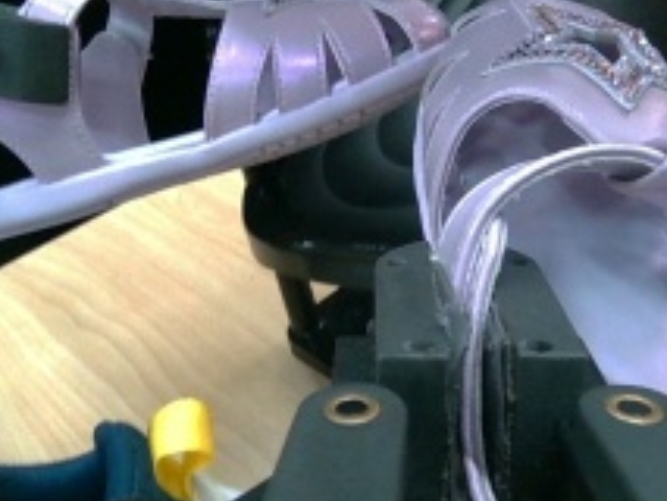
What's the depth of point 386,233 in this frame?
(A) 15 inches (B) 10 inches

(B)

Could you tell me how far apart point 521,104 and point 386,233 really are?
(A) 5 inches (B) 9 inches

(A)

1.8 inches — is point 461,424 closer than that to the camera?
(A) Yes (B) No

(B)

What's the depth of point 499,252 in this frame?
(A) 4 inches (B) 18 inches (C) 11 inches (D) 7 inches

(A)

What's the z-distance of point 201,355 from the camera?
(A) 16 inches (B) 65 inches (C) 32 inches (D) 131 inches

(A)

